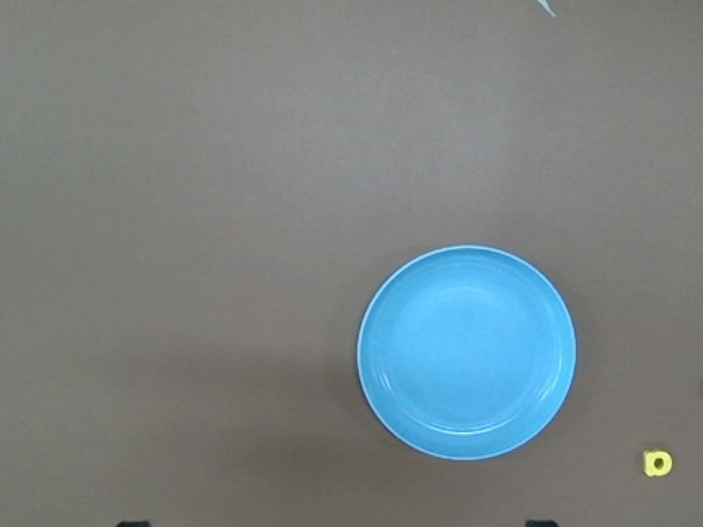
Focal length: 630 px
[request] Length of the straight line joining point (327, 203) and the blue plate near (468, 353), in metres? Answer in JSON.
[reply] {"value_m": 0.191}
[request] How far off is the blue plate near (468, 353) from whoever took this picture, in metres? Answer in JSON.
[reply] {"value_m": 0.583}
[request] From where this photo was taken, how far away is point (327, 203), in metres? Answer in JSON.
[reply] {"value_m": 0.584}
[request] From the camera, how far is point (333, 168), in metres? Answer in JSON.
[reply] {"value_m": 0.582}
